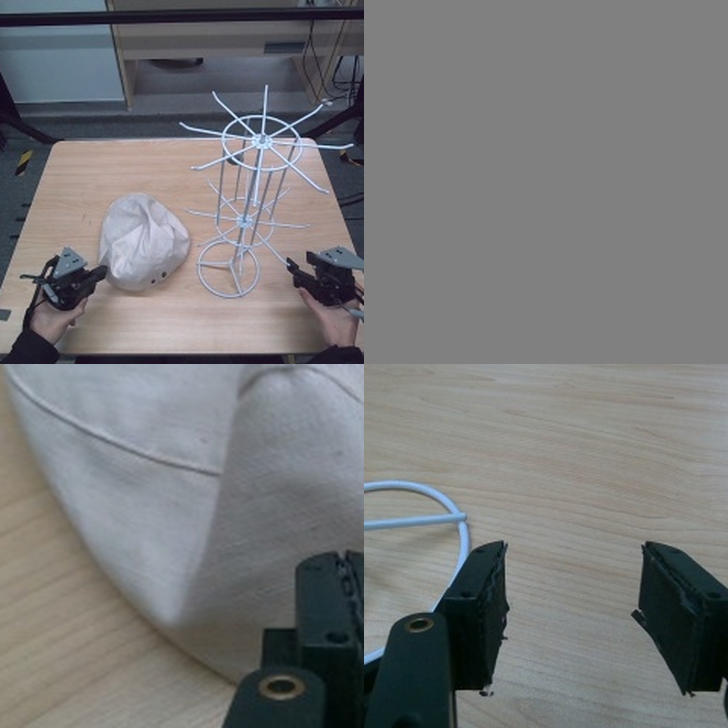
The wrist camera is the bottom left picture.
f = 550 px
Input: How far apart, point to point, are pixel <14, 665> and pixel <88, 436> in inches? No need to be exact.
Output: roughly 3 inches
Input: Say the depth of pixel <88, 637>. Measure in inches. No need to be exact.
Output: About 7 inches from the camera.
Input: Between pixel <110, 718> and pixel <88, 637>, how far is it in inches? No need to be exact.
Output: Estimated: 1 inch.
